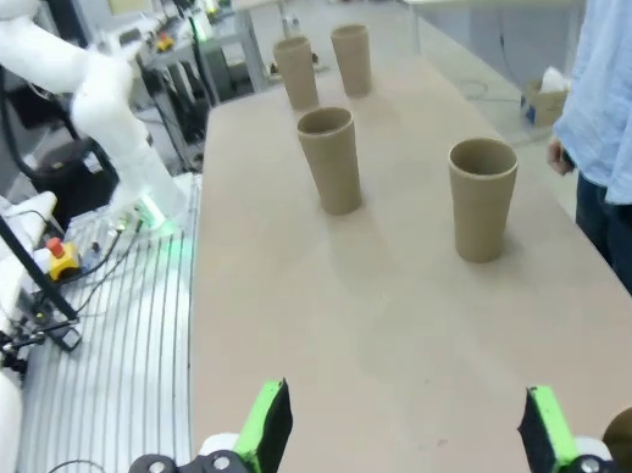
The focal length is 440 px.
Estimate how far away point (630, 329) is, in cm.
50.1
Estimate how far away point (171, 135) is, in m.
2.41
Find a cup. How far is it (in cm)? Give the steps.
Position in the image: (477, 211)
Edge pixels: (453, 200), (510, 200)
Size in pixels = 510 - 453 = 57 px
True size ≈ 7.2 cm
Depth = focal length · true size / size in pixels = 440 · 7.2 / 57 = 55.6 cm
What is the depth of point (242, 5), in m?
2.02
